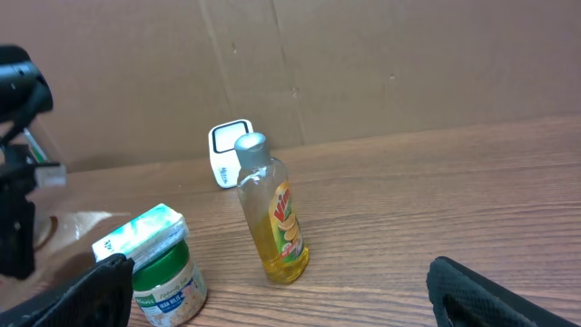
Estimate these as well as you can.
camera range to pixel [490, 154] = 455 mm
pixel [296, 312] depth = 289 mm
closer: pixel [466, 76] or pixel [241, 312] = pixel [241, 312]
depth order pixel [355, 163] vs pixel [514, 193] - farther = pixel [355, 163]
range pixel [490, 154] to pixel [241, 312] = 428 mm
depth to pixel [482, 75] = 515 mm
